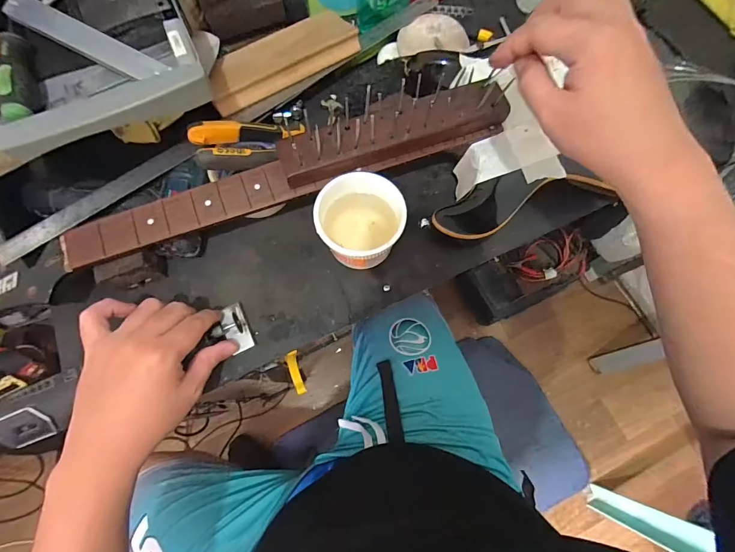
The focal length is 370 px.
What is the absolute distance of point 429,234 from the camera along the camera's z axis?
1.452ft

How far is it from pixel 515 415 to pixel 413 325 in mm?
754

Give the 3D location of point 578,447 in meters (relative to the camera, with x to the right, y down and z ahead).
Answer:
(0.616, 0.498, 1.075)

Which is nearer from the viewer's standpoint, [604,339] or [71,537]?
[71,537]

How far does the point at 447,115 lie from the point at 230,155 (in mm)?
234

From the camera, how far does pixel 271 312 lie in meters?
0.424

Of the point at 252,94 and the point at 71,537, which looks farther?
the point at 252,94

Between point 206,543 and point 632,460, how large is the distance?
1110mm

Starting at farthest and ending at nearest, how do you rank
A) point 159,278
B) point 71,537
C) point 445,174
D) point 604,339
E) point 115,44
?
point 604,339 > point 445,174 > point 159,278 > point 115,44 > point 71,537

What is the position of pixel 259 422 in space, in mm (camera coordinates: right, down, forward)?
(-315, 427, 1076)

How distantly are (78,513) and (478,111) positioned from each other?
0.510m

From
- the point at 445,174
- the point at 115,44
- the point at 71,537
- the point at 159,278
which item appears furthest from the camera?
the point at 445,174

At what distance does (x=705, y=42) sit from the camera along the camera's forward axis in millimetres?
571

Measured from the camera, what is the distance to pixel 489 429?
0.545 m

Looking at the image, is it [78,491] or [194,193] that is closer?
[78,491]

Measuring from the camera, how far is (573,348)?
45.39 inches

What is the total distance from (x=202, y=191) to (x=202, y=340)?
0.155 metres

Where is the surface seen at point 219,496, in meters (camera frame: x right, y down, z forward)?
(-0.222, 0.330, 0.552)

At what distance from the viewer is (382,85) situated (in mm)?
474

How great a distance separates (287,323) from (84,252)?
0.700 ft

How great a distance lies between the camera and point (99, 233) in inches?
14.66

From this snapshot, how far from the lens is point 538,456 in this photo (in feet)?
3.601

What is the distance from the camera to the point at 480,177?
0.421m
